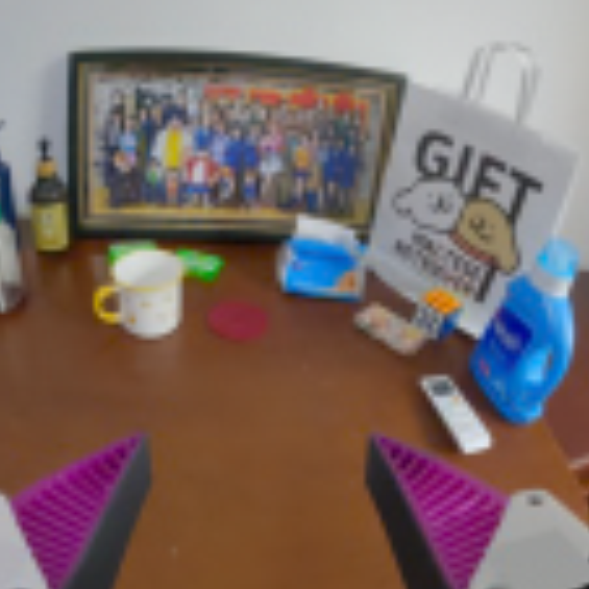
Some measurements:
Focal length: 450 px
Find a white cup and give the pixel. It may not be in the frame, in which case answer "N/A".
column 148, row 294
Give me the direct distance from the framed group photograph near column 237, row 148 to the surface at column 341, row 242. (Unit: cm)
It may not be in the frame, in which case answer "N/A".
25.3
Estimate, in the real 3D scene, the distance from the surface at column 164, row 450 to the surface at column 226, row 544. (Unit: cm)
12.9
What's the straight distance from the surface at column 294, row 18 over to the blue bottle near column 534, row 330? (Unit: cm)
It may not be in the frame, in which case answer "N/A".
65.7
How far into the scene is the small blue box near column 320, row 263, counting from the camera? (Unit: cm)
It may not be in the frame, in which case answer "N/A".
71.9
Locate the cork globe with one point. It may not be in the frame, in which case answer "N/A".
N/A
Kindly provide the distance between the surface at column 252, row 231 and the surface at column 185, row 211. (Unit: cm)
13.0
